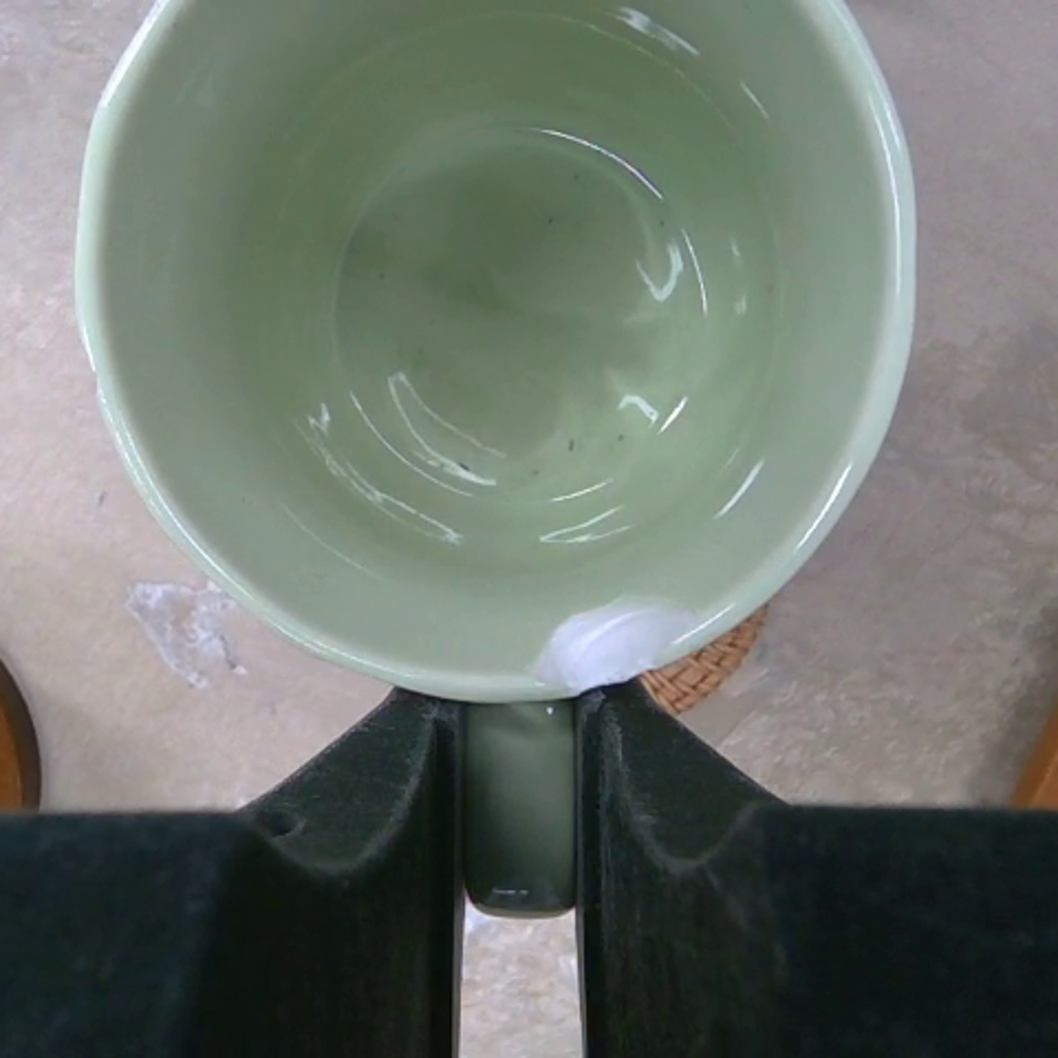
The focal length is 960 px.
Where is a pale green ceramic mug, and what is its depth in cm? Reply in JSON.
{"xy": [497, 236], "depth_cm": 17.3}
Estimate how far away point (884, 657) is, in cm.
26.5
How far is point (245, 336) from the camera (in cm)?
12.9
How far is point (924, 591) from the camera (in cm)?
26.4
